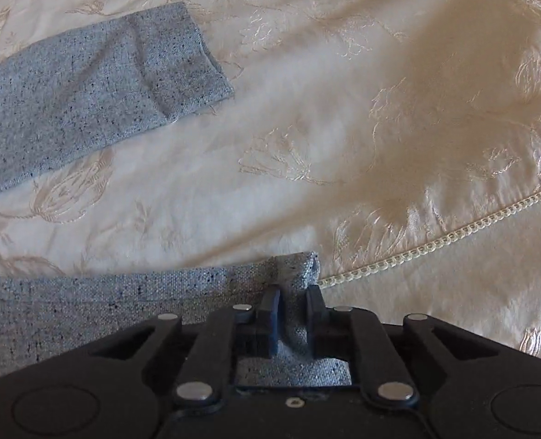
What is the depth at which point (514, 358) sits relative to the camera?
0.185 ft

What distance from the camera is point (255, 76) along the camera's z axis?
0.238 m

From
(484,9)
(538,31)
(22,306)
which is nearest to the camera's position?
(22,306)

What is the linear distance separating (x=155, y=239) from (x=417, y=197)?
0.149 m

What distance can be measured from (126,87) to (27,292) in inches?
6.23

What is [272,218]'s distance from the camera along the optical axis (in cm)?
19.2

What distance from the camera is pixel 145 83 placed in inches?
9.04

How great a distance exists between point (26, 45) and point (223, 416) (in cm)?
33.4

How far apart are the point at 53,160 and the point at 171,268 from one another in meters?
0.113

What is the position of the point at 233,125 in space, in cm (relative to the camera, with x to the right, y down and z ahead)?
(-2.5, -6.2, 21.9)

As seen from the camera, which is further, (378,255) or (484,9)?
(484,9)

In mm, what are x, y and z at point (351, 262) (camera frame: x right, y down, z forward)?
(40, 22, 167)

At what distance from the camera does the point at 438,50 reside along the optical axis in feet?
0.799

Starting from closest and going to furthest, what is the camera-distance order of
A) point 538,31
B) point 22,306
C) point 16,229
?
point 22,306 < point 16,229 < point 538,31

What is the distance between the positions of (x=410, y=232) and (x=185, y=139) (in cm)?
14.8

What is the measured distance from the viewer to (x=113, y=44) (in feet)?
0.775

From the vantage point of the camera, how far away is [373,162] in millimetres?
213

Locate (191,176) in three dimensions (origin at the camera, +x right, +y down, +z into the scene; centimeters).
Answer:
(-4.7, -2.6, 20.0)

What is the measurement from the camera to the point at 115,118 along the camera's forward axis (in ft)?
0.694

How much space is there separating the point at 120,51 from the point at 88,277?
18.2 cm

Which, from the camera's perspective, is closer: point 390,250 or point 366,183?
point 390,250

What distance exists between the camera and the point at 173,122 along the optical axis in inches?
8.50

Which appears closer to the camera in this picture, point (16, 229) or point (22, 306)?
point (22, 306)
